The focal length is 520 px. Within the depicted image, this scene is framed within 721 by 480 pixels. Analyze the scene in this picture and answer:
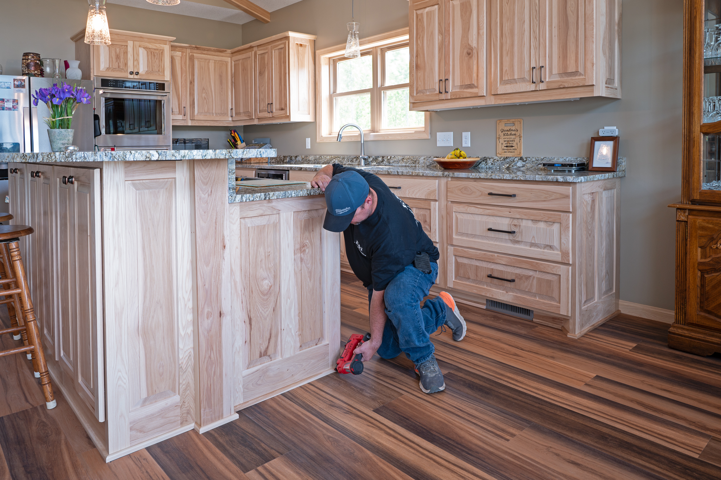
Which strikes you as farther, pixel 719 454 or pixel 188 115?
pixel 188 115

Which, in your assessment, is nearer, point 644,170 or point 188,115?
point 644,170

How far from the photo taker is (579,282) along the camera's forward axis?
2854 millimetres

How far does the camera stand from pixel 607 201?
3070 mm

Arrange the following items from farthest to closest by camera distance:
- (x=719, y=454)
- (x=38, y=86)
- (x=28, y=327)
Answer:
(x=38, y=86)
(x=28, y=327)
(x=719, y=454)

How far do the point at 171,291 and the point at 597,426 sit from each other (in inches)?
64.0

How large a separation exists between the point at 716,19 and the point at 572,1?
744mm

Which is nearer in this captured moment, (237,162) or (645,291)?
(645,291)

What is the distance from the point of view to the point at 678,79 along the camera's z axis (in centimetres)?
289

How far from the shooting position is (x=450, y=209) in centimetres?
339

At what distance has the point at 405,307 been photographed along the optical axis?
7.22ft

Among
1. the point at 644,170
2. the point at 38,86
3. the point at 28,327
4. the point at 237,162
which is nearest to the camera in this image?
the point at 28,327

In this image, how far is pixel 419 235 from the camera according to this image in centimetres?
233

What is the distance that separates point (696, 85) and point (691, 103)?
0.09 metres

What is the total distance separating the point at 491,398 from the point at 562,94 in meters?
1.90

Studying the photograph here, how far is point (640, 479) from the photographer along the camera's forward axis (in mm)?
1588

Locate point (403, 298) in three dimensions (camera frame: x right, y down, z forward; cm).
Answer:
(18, 25, 220)

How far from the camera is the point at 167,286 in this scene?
1.80 m

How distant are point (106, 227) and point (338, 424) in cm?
107

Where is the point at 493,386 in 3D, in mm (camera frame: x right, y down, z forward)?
(578, 637, 2244)

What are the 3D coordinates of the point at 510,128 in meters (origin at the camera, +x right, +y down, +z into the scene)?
(1.06, -0.79, 3.66)

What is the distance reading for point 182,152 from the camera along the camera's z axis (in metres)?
1.69

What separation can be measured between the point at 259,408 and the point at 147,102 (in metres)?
4.10
